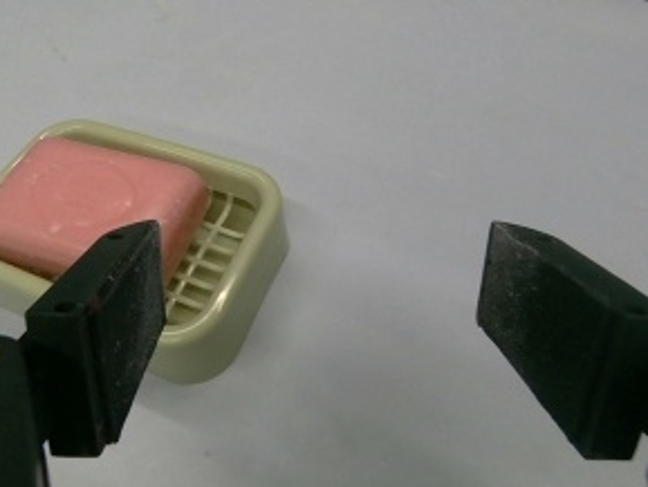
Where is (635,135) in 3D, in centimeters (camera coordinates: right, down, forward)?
(15.8, -5.5, 26.0)

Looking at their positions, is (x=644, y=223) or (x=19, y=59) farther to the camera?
(x=19, y=59)

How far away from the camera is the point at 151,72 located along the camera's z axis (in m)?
0.286

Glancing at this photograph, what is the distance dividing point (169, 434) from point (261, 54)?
0.224 metres

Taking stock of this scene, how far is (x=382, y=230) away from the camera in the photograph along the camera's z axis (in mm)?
223

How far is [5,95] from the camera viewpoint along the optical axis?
0.274 m

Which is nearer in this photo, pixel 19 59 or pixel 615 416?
pixel 615 416

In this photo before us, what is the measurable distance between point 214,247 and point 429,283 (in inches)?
3.56

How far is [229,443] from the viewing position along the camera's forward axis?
0.170 meters

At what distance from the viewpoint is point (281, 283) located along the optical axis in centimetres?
20.6

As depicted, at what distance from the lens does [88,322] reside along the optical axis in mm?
67

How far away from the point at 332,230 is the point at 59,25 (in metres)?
0.251

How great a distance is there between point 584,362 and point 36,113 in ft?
0.960

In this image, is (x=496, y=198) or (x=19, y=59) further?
(x=19, y=59)

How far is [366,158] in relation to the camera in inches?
9.78

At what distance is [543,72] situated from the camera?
0.288m

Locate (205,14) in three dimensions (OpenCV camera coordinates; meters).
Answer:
(-0.081, -0.155, 0.321)
